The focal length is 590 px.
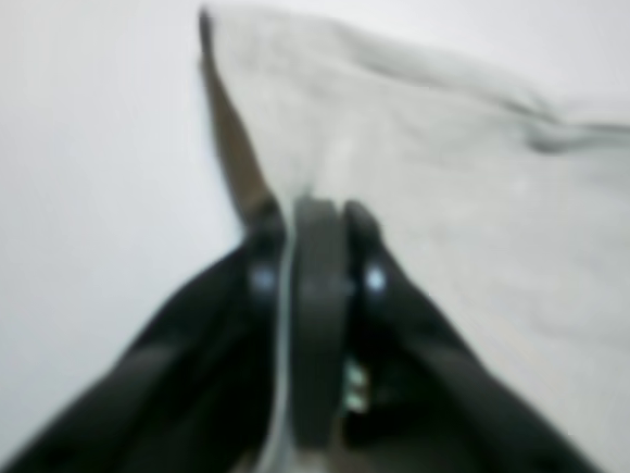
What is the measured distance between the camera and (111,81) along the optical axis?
123mm

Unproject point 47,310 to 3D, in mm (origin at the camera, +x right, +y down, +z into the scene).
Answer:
(-53, 15, 114)

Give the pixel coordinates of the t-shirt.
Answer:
(626, 291)

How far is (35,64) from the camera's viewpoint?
123mm

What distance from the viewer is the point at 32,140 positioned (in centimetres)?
12.0

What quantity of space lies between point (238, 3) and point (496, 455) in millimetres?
103

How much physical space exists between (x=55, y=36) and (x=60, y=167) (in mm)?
28

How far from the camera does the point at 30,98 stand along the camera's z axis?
12.1cm

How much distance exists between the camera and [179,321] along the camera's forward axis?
3.45 inches

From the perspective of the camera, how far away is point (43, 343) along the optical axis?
11.3 cm

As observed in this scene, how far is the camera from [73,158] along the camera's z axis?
0.393 feet

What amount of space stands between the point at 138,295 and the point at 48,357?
2.1 centimetres

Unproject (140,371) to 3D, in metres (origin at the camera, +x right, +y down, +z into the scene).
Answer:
(-0.023, 0.018, 0.077)

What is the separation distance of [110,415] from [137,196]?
0.195 feet

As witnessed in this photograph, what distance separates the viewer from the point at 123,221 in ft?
0.388
